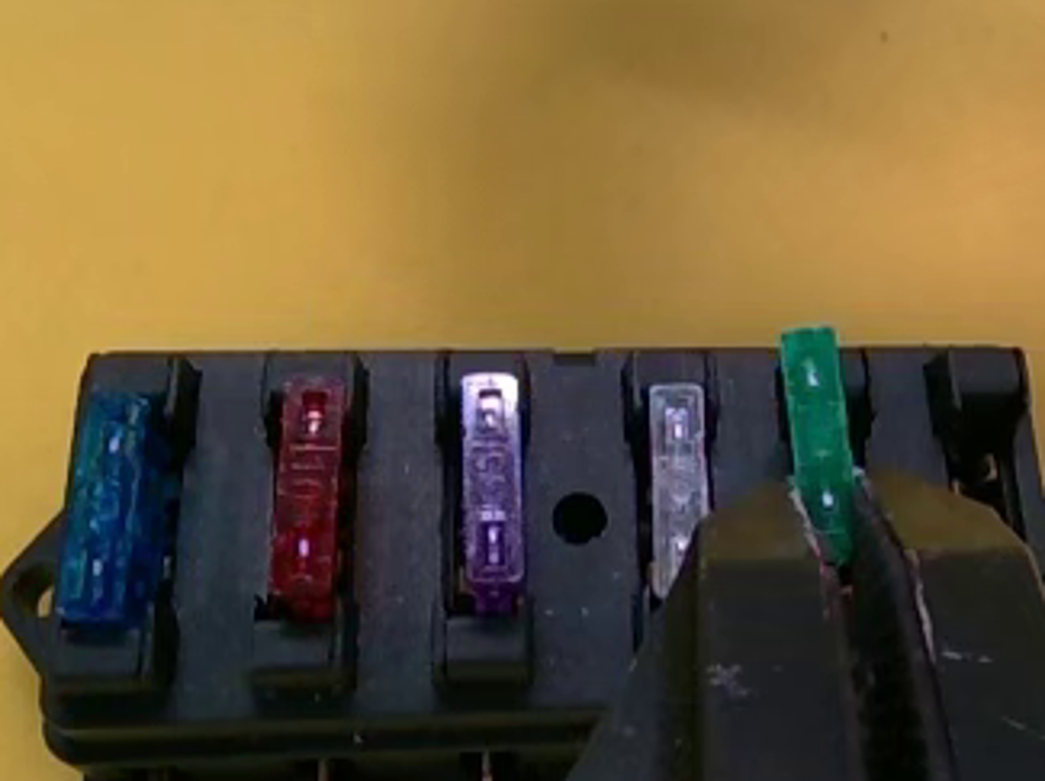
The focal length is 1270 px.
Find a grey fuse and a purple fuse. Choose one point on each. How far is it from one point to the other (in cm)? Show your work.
Grey fuse: pixel (676, 490), depth ~ 11.5 cm
Purple fuse: pixel (493, 490), depth ~ 11.0 cm
Difference in the image plane ~ 1.6 cm
Depth difference = 11.5 - 11.0 = 0.5 cm
Straight-line distance = sqrt(difference in the image plane**2 + depth difference**2) = sqrt(1.6**2 + 0.5**2) = 1.7 cm
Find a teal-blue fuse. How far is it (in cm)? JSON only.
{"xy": [110, 509], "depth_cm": 10.8}
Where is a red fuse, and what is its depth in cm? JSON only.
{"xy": [310, 502], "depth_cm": 10.8}
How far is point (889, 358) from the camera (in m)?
0.129
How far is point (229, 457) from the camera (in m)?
0.118
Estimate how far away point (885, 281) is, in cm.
15.9
